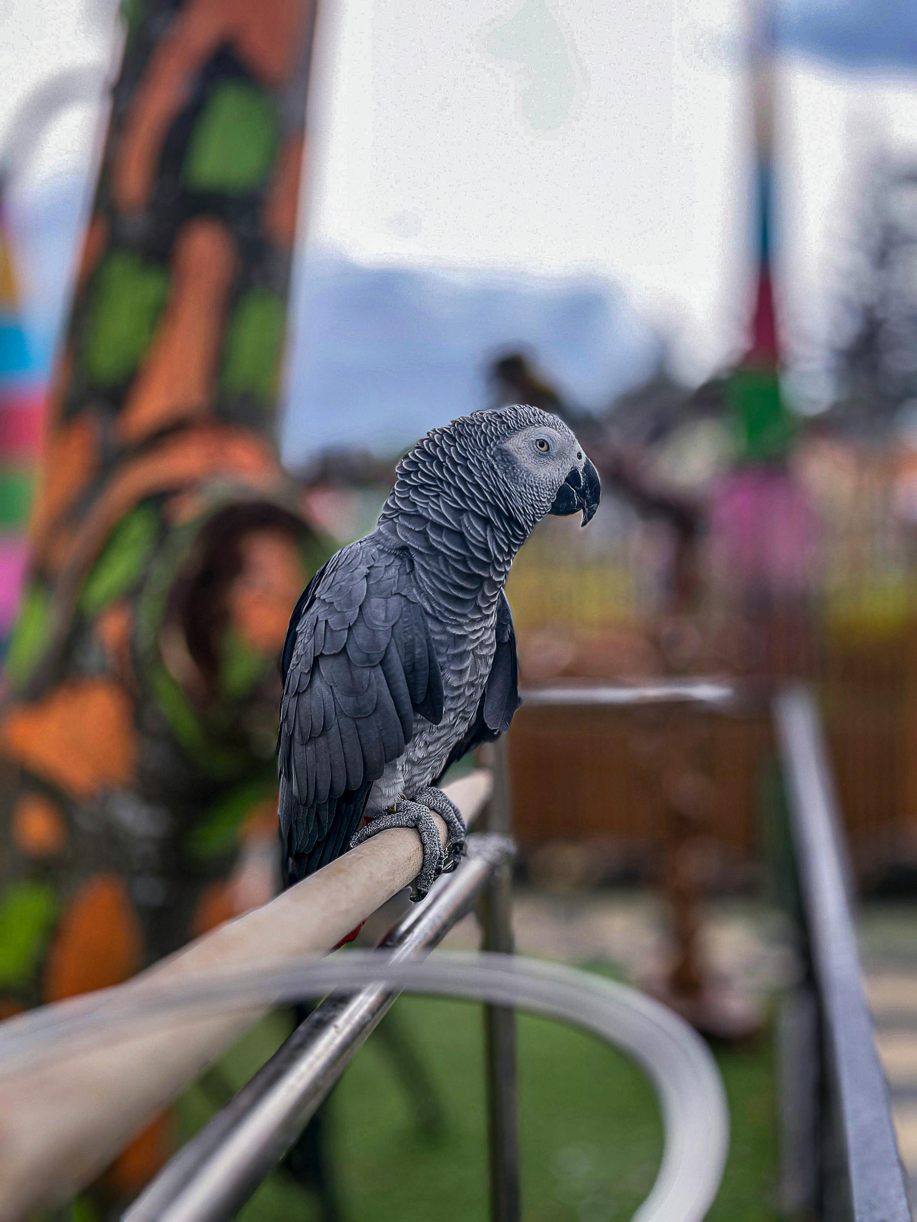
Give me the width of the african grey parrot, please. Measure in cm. 11.5
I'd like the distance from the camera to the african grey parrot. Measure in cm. 79.5
